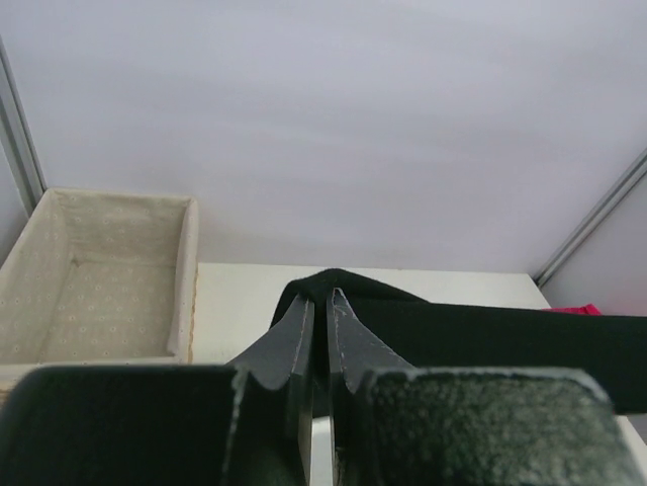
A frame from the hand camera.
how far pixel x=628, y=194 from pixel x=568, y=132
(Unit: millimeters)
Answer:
269 millimeters.
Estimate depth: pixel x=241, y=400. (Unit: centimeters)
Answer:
3.7 centimeters.
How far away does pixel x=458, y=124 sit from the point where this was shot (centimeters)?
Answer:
72.9 centimeters.
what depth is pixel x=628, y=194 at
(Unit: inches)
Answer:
35.6 inches.
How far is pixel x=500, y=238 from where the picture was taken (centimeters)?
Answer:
98.0 centimeters.
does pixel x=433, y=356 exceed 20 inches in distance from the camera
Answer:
No.
